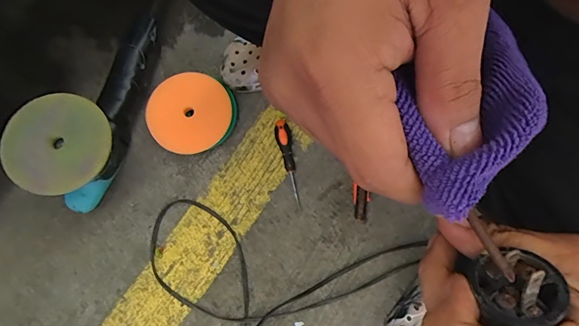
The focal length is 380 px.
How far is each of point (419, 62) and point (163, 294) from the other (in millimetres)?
612

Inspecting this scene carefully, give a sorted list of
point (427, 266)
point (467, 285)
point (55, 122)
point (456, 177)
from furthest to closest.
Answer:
1. point (55, 122)
2. point (427, 266)
3. point (467, 285)
4. point (456, 177)

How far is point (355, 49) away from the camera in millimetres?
120

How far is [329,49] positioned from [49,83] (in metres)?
0.714

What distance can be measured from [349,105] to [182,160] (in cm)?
58.7

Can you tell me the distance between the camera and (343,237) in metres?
0.660

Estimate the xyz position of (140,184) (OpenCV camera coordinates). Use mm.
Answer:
(-256, 37, 658)

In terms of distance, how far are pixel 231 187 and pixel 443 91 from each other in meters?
0.567

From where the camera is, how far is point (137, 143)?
670mm

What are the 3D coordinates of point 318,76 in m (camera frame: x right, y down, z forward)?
(0.009, -0.028, 0.123)

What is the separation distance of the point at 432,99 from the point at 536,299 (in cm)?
8.9

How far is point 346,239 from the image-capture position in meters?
0.659

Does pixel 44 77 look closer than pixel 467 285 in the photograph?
No

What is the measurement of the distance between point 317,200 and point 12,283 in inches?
20.43

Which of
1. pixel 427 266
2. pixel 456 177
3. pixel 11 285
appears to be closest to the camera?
pixel 456 177

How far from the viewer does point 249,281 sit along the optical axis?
64.5 centimetres

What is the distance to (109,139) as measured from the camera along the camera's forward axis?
1.740 ft

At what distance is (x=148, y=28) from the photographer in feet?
2.122

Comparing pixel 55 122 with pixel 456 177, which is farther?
pixel 55 122

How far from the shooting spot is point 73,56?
68.6 centimetres

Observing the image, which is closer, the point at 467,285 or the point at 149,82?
the point at 467,285

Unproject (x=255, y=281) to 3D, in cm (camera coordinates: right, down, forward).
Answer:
(-5.8, 19.9, 64.5)

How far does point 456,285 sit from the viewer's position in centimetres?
15.3
